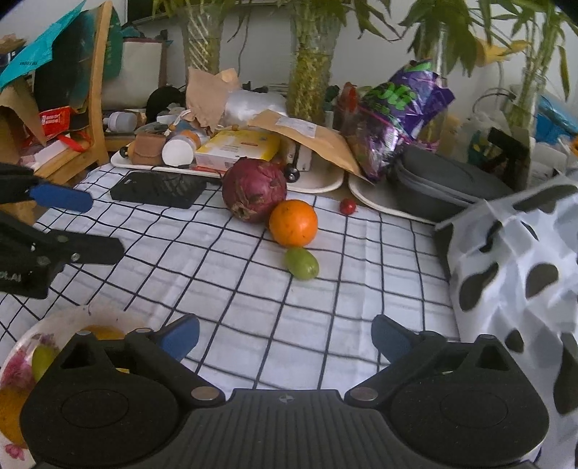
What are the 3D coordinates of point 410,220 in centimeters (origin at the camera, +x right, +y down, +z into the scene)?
(17.8, -4.4, 35.6)

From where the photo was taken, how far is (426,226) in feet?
1.149

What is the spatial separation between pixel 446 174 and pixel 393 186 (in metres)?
0.079

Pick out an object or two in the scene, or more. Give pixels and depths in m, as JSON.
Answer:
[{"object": "green fruit", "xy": [302, 263], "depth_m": 0.259}, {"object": "checked table", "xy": [224, 289], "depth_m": 0.253}, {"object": "red onion", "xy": [254, 194], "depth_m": 0.283}, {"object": "orange", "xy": [293, 223], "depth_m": 0.271}]

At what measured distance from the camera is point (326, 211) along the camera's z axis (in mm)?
355

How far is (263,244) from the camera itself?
30.3 centimetres

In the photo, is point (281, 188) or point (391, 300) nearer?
point (391, 300)

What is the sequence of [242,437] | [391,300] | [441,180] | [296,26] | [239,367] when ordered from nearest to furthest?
[242,437], [239,367], [391,300], [441,180], [296,26]

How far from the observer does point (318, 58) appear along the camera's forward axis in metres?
0.377

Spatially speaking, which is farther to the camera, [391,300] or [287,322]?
[391,300]

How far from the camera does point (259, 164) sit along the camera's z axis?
0.288 m

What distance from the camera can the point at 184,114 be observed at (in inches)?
14.91

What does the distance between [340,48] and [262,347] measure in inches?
38.69

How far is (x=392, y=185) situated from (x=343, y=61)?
2.363ft

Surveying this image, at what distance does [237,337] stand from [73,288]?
19.7 centimetres

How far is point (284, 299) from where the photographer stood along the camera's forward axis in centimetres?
25.0

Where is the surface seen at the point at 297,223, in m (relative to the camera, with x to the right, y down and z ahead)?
(0.011, -0.028, 0.271)

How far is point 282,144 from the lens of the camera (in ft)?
1.414
